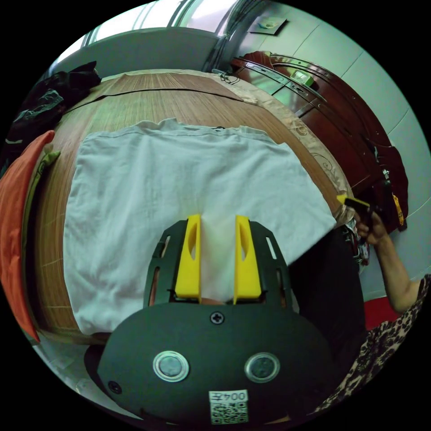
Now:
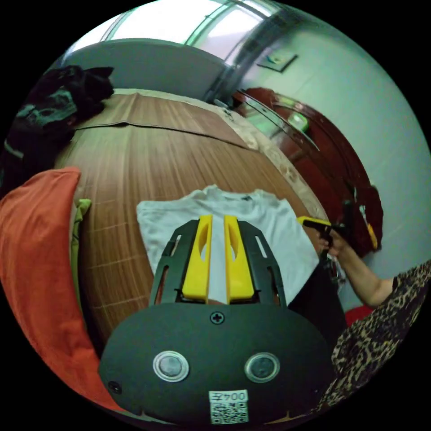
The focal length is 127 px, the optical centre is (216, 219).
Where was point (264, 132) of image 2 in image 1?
[265, 90]
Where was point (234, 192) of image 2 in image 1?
[203, 125]
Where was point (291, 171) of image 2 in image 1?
[298, 125]
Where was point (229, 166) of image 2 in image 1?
[206, 108]
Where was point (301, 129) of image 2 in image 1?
[305, 83]
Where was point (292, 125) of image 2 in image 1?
[295, 81]
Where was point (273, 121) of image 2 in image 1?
[275, 79]
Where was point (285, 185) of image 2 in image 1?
[291, 137]
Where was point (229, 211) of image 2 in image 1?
[186, 138]
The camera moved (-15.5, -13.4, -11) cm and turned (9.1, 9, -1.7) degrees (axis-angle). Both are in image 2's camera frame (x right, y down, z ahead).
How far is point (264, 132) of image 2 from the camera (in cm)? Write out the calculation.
Same point in image 1: (265, 90)
Lens distortion: too large to triangulate
Depth: about 115.3 cm
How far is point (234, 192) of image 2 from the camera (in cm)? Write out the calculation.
Same point in image 1: (203, 125)
Lens distortion: too large to triangulate
Depth: about 47.5 cm
